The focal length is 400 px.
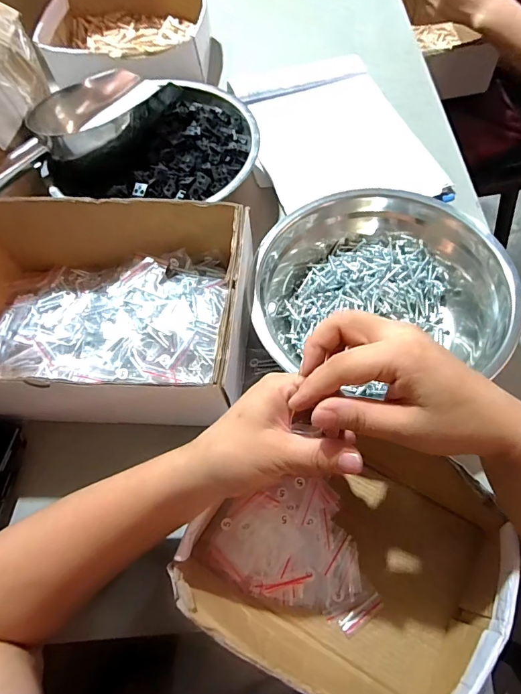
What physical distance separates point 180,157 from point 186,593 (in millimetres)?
436

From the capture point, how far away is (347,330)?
24.1 centimetres

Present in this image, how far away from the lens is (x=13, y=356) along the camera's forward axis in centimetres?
43.8

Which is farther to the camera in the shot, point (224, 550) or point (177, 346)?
point (177, 346)

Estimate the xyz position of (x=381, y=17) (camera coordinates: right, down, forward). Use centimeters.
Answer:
(21.3, -56.6, 72.2)

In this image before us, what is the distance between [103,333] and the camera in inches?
16.13

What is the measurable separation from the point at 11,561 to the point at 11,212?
0.343m

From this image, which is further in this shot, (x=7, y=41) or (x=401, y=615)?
(x=7, y=41)

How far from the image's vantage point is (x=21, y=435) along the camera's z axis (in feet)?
1.272

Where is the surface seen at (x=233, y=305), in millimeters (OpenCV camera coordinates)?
(-22, -33, 341)

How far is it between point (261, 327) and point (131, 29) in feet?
2.050

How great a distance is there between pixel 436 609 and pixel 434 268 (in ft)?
1.100

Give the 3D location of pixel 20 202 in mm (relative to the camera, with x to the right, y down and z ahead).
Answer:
(-240, -142, 434)

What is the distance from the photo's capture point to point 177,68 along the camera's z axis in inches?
24.36

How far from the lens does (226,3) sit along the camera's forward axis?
2.542 feet

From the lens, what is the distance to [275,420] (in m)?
0.257

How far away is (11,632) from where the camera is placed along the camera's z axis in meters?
0.254

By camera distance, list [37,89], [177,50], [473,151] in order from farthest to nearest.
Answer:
[473,151] > [177,50] > [37,89]

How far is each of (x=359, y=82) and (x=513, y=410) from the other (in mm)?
599

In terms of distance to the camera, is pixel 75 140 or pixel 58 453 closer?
pixel 58 453

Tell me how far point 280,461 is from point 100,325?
0.841ft

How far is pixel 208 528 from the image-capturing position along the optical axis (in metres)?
0.334

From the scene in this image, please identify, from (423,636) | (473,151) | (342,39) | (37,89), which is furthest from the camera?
(473,151)
